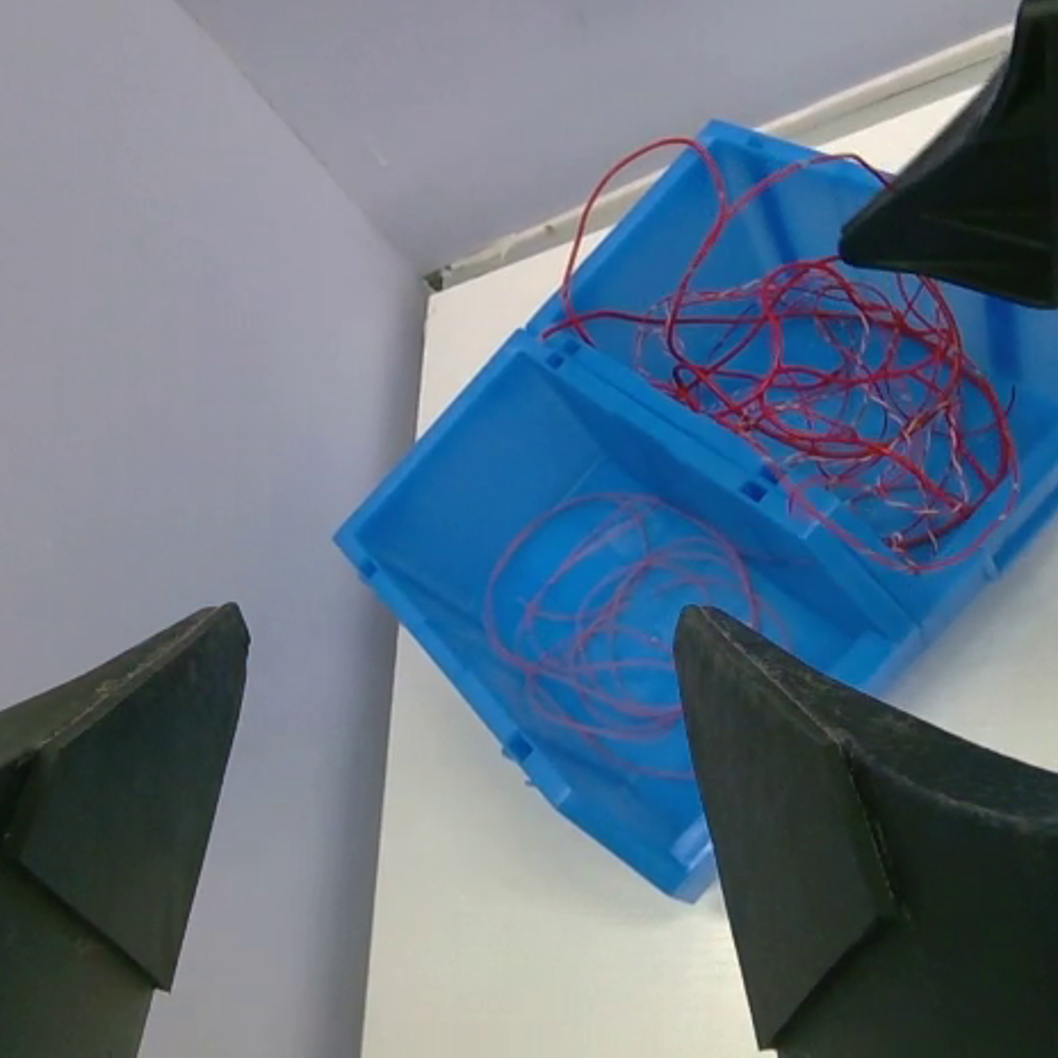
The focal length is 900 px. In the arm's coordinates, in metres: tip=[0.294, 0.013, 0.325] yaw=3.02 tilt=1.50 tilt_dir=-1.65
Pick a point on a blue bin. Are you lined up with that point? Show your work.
Blue bin: at (557, 425)
Where the gripper would land if lowered vertically: (846, 923)
Error right in the picture: about -0.088 m
Error up in the picture: about 0.259 m
Picture right, in the arm's axes = (cos(yaw), sin(yaw)) = (cos(3.02), sin(3.02)) = (-0.993, 0.121)
Picture up, in the arm's axes = (-sin(yaw), cos(yaw)) = (-0.121, -0.993)
Move = error right * picture right + error up * picture up = -0.088 * (-0.993, 0.121) + 0.259 * (-0.121, -0.993) = (0.056, -0.268) m
New position = tip + move = (0.294, 0.013) + (0.056, -0.268) = (0.350, -0.255) m
Length of the move = sqrt(0.056^2 + (-0.268)^2) = 0.274 m
Lined up (within 0.02 m)? 0.274 >= 0.02, so no
